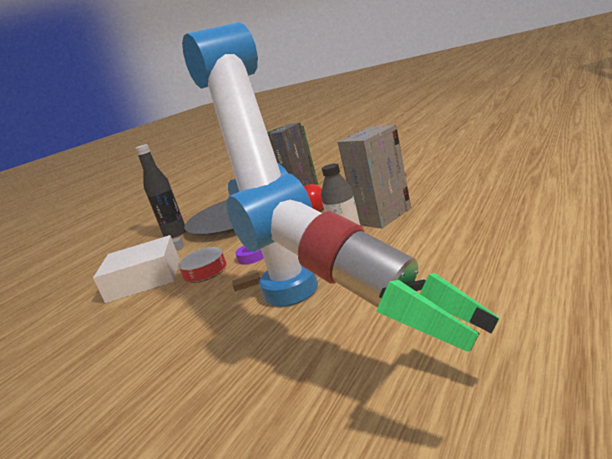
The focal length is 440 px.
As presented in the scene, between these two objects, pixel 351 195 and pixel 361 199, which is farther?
pixel 361 199

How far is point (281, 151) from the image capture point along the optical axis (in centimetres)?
103.0

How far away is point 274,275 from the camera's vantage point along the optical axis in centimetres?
66.5

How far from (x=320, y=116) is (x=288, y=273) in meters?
1.905

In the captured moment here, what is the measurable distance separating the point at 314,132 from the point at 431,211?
48.97 inches

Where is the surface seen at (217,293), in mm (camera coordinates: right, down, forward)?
(-151, 109, 760)

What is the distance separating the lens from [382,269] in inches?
15.44

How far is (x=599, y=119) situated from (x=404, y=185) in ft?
2.078

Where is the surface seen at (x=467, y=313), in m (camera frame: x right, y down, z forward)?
(0.151, 0.078, 0.413)

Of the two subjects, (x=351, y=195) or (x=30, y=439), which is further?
(x=351, y=195)

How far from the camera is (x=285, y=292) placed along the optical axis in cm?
64.9

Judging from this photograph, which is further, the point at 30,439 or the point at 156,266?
the point at 156,266

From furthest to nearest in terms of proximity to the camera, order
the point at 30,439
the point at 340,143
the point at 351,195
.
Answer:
the point at 340,143 → the point at 351,195 → the point at 30,439

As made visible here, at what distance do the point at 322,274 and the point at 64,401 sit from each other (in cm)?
40.8

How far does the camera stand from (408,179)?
106.1 centimetres

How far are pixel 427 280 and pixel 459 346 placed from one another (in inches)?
4.22

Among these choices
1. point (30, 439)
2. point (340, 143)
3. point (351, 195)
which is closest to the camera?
point (30, 439)

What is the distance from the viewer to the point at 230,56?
53.9 centimetres

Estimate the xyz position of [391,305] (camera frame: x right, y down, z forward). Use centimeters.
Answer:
(6.8, 6.1, 35.5)

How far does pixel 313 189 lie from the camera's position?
978 mm

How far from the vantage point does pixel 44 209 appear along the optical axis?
1.912 metres

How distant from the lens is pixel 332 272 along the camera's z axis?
0.423m

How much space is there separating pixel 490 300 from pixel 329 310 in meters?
0.211
